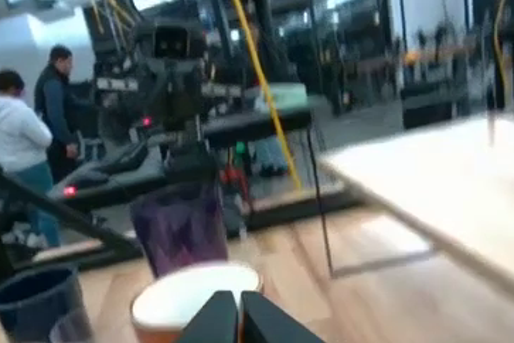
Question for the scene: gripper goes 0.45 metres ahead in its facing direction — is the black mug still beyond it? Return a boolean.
False
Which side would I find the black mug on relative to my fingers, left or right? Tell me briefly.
Going by the photo, left.
